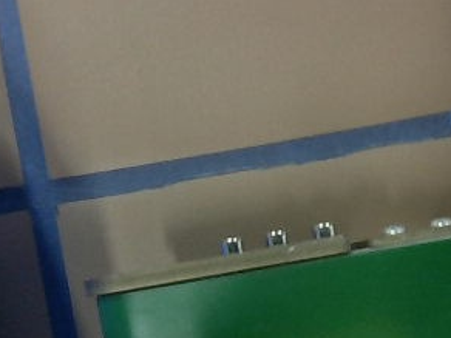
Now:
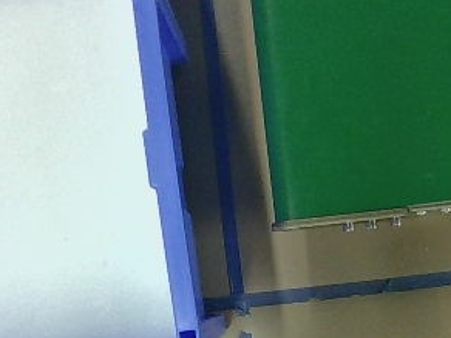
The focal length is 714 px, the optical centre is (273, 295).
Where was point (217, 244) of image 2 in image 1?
out of view
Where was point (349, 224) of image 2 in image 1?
out of view
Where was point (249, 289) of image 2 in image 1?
out of view
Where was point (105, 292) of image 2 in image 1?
out of view
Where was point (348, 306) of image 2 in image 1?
out of view
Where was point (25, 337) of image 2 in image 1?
out of view
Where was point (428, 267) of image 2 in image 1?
out of view
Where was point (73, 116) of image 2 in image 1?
out of view
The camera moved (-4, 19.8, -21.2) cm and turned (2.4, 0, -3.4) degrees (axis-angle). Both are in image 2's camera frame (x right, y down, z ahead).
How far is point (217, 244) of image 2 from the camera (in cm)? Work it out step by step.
Match in image 1: out of view, so can't triangulate
Estimated depth ≈ 49.8 cm
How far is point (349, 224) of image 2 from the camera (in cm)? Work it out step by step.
Match in image 1: out of view, so can't triangulate
Estimated depth ≈ 44.4 cm
